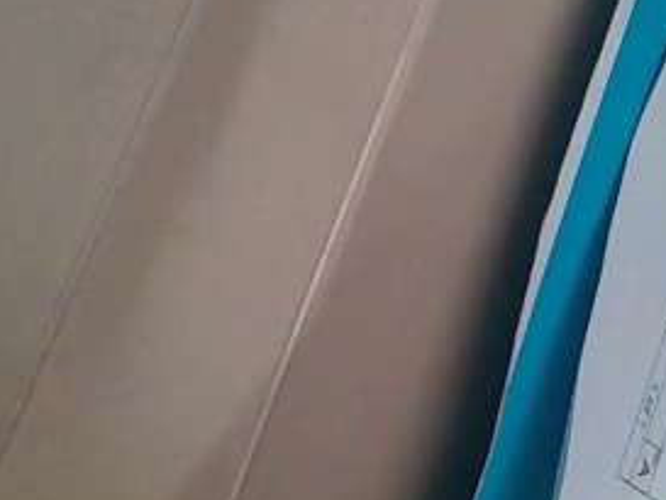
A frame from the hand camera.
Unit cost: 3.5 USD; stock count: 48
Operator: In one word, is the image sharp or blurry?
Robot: Blurry
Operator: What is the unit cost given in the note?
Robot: The unit cost is 3.5 USD.
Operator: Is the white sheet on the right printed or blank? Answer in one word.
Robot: Printed
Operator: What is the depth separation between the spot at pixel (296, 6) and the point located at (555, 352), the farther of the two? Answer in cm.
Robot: 3.1 cm more distance.
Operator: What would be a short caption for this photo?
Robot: Paper and blue edge beside a grooved beige surface
